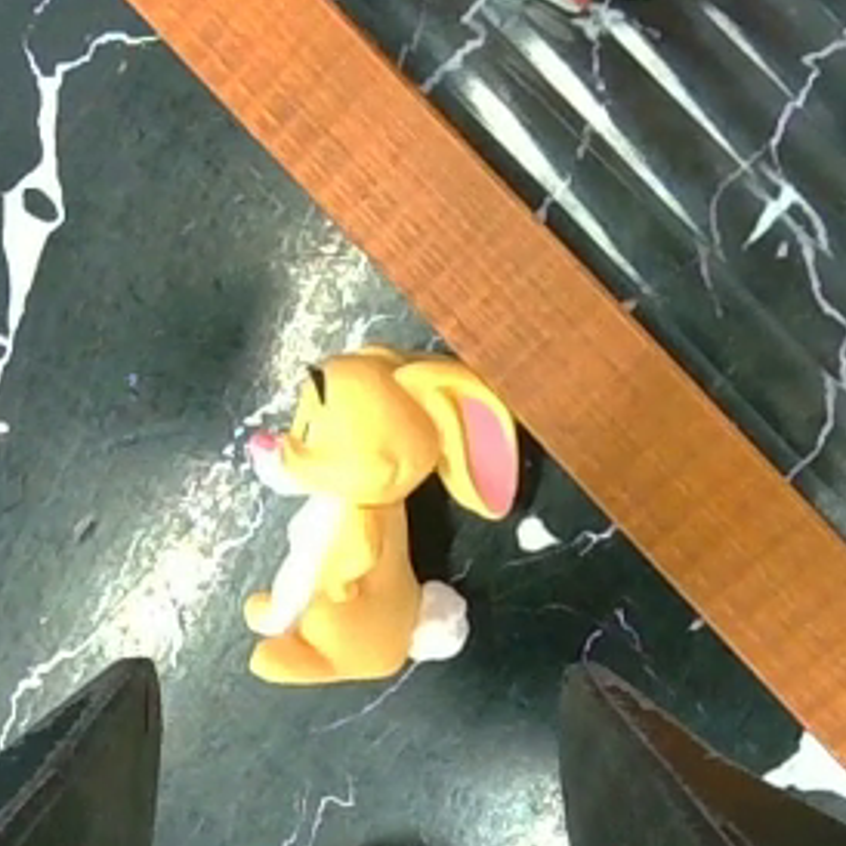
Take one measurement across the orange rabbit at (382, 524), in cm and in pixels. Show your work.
Physical size ≈ 4.7 cm
Edge pixels: (377, 678), (389, 354)
Size in pixels = √((389 − 377)² + (678 − 354)²) = 324 px
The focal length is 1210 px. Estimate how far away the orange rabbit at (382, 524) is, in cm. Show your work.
Distance from the camera = focal length × physical size / size in pixels = 1210 × 4.7 / 324 = 17.6 cm
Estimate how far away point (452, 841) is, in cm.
19.8
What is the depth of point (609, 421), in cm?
15.8
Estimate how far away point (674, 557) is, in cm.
15.9
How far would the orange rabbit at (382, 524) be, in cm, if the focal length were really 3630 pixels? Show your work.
Distance from the camera = focal length × physical size / size in pixels = 3630 × 4.7 / 324 = 52.7 cm
